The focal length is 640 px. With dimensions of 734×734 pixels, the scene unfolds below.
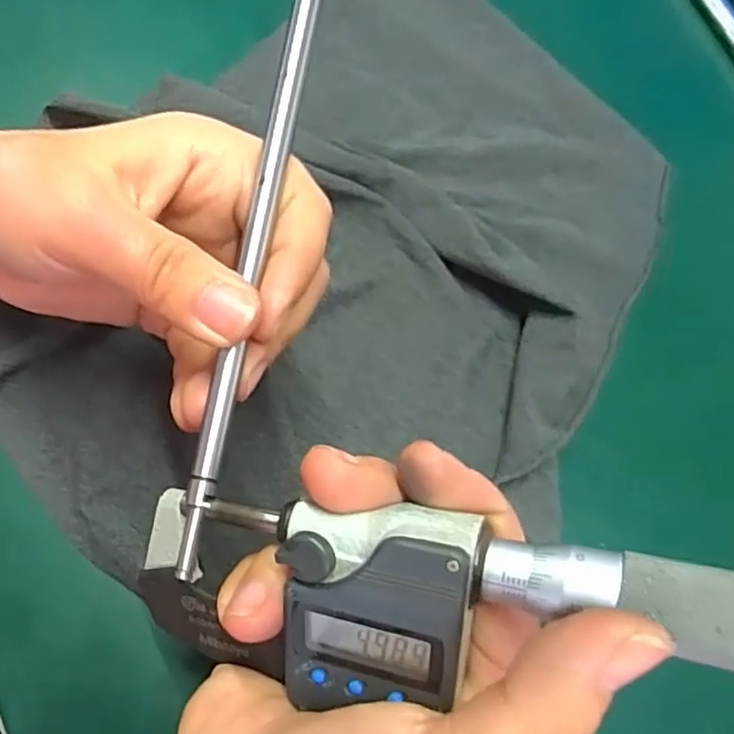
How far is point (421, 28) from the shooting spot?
0.34 meters

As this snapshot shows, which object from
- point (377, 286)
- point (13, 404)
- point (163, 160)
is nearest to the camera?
point (163, 160)

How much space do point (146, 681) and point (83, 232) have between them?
0.495 feet

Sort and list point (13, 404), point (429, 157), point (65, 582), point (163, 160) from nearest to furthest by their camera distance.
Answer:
point (163, 160)
point (65, 582)
point (13, 404)
point (429, 157)

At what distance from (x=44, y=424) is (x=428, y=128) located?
21.4 centimetres

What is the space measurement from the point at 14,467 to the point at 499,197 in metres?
0.23

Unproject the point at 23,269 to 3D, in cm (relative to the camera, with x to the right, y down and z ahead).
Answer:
(-9.7, -2.7, 17.2)

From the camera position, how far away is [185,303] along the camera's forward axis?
0.16 m

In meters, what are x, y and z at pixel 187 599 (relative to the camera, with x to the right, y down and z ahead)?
(-0.051, 0.066, 0.166)

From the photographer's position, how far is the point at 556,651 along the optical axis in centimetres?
11.7

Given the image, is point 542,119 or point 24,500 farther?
point 542,119

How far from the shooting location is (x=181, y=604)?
0.546 feet

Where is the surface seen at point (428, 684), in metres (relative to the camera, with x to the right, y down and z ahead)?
(0.014, 0.071, 0.136)

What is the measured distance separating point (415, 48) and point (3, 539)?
0.924 feet

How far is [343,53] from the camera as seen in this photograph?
0.33 m

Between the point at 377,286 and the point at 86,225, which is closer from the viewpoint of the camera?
the point at 86,225

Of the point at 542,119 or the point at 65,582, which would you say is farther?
the point at 542,119

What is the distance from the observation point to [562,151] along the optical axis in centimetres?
32.1

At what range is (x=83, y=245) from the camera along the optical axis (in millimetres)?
157

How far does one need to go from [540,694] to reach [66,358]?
212 mm

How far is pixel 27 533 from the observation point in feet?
0.71

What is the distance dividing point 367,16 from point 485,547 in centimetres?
27.8

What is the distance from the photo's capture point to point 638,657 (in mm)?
116
